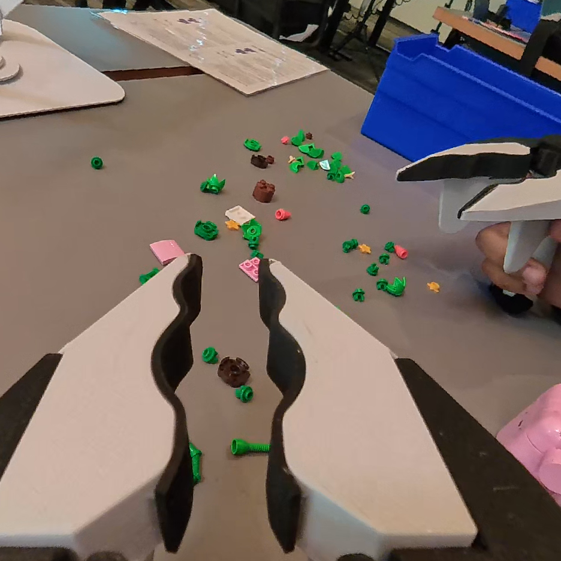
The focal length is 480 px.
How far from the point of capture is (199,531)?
172 mm

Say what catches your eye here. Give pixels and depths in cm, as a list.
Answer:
- chunky pink brick assembly (560, 440): 22.3 cm
- blue plastic bin (473, 101): 52.8 cm

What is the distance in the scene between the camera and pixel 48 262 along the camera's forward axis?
0.805ft

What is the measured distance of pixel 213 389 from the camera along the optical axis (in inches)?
8.84

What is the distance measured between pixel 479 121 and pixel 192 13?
1.510ft

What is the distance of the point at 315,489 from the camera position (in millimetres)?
69

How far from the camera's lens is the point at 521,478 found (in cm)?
7.4

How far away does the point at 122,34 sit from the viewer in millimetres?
561

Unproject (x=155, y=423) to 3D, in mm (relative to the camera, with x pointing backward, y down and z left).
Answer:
(-77, 24, 21)

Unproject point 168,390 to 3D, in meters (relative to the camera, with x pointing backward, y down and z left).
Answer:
(-0.084, 0.020, 0.021)

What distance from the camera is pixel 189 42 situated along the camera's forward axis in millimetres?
623

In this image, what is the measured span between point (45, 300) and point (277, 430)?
0.609 feet

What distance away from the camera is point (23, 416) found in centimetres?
7.6
